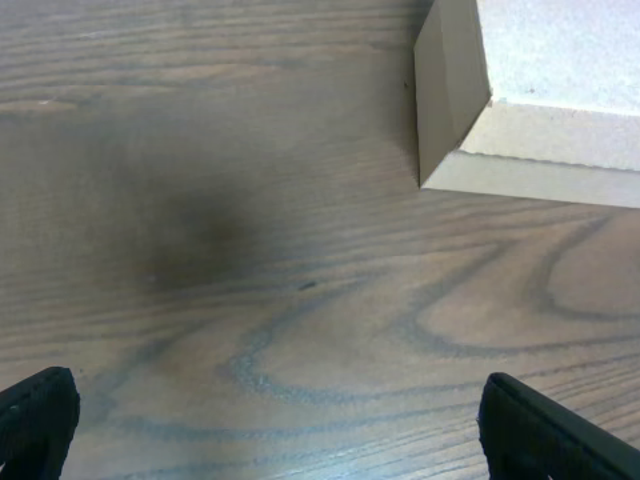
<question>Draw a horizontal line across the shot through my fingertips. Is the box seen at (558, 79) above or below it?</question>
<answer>Above</answer>
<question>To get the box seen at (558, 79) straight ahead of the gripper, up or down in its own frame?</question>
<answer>Up</answer>
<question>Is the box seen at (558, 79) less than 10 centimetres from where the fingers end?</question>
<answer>No</answer>
